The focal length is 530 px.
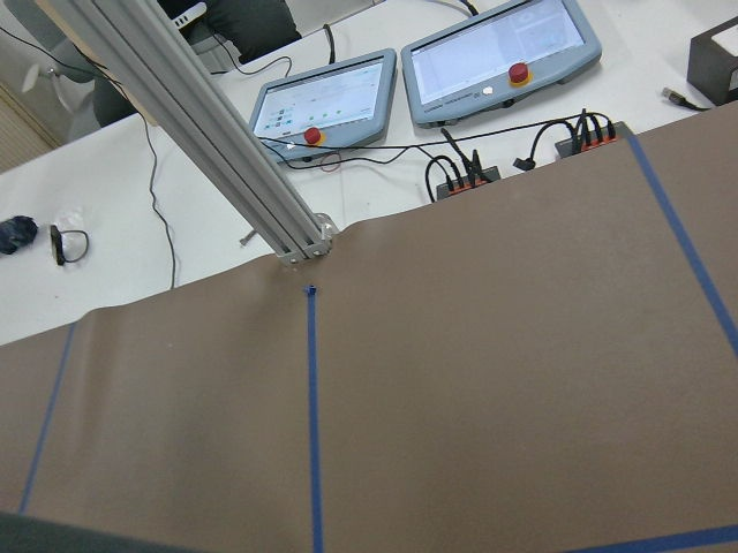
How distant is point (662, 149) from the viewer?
57.8cm

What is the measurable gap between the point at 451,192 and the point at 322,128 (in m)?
0.32

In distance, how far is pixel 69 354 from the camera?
2.543 ft

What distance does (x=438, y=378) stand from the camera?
537 millimetres

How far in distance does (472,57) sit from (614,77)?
22.9 centimetres

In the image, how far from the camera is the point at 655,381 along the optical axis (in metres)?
0.46

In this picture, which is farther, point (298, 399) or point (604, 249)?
point (298, 399)

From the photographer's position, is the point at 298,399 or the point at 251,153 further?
the point at 298,399

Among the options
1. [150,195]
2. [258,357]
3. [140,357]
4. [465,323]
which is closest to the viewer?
[465,323]

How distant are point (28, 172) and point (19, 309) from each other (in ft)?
1.62

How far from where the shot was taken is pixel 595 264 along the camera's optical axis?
537mm

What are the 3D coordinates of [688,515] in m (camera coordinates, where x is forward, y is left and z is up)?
(0.402, -0.241, -0.183)

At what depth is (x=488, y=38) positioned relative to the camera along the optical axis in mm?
901

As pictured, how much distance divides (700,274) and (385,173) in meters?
0.50

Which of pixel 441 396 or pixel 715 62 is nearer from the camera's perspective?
pixel 441 396

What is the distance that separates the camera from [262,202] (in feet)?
1.96

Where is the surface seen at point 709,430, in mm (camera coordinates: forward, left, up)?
(425, -272, -125)

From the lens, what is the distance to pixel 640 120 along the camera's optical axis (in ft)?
2.40

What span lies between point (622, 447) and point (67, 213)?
119.3cm

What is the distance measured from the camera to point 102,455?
653mm

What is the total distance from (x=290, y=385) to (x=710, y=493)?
40.4 cm

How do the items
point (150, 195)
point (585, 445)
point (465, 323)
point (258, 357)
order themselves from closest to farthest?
1. point (585, 445)
2. point (465, 323)
3. point (258, 357)
4. point (150, 195)

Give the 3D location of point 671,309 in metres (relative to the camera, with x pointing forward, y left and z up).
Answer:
(0.486, -0.275, -0.031)
